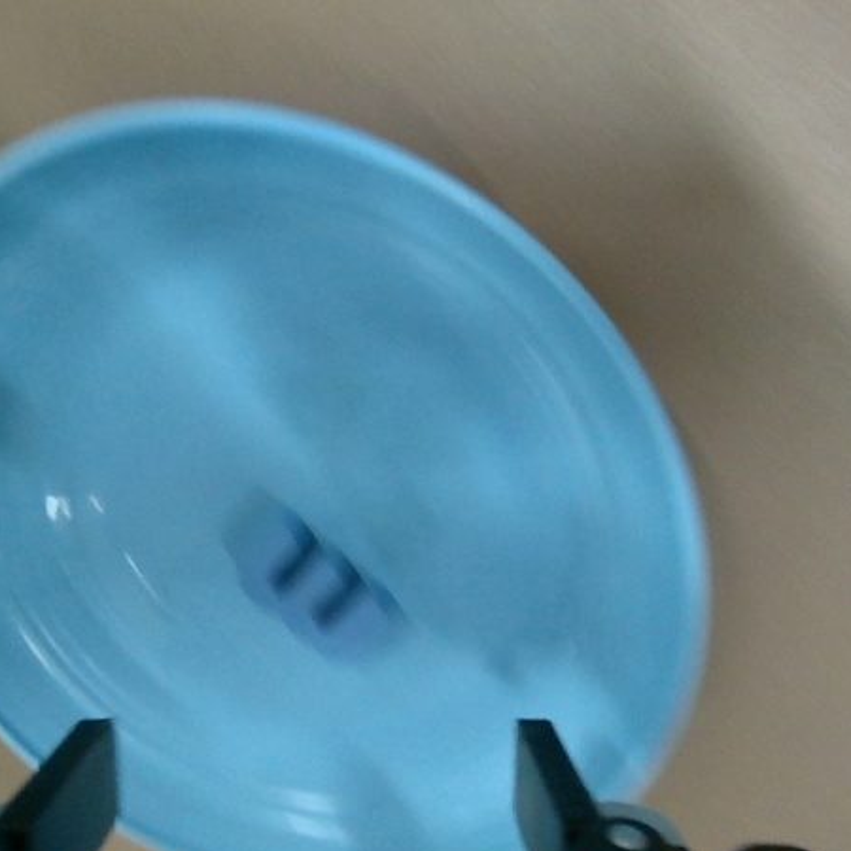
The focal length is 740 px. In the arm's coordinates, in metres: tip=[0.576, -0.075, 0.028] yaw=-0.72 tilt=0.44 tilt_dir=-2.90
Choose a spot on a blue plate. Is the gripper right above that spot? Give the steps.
Blue plate: pixel (182, 326)
Where the gripper would land: (351, 657)
Offset right in the image ≈ -0.039 m
Offset up in the image ≈ 0.084 m
Image right, in the arm's axes = (cos(yaw), sin(yaw)) = (cos(-0.72), sin(-0.72)) = (0.752, -0.659)
Image up, in the arm's axes = (-sin(yaw), cos(yaw)) = (0.659, 0.752)
Move = offset right × image right + offset up × image up = -0.039 × (0.752, -0.659) + 0.084 × (0.659, 0.752) = (0.026, 0.089) m
New position = tip + move = (0.576, -0.075) + (0.026, 0.089) = (0.602, 0.014) m
Length of the move = √(0.026² + 0.089²) = 0.093 m
Lined up (within 0.02 m)? 0.093 ≥ 0.02, so no
